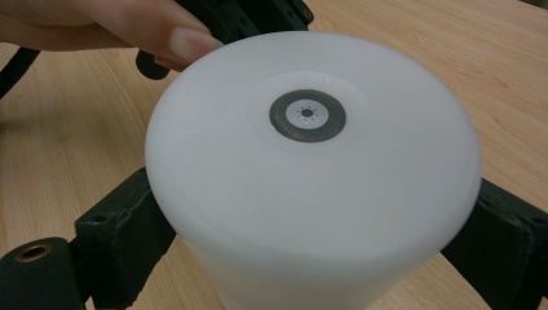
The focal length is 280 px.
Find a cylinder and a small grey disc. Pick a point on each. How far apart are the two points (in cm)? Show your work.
Cylinder: pixel (310, 194), depth ≈ 5.1 cm
Small grey disc: pixel (306, 115), depth ≈ 6.4 cm
Offset across the image ≈ 1.6 cm
Depth offset = 6.4 - 5.1 = 1.3 cm
Distance = √(offset across the image² + depth offset²) = √(1.6² + 1.3²) = 2.1 cm
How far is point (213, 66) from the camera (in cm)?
7.8
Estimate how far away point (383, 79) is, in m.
0.071
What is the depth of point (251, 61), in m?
0.079
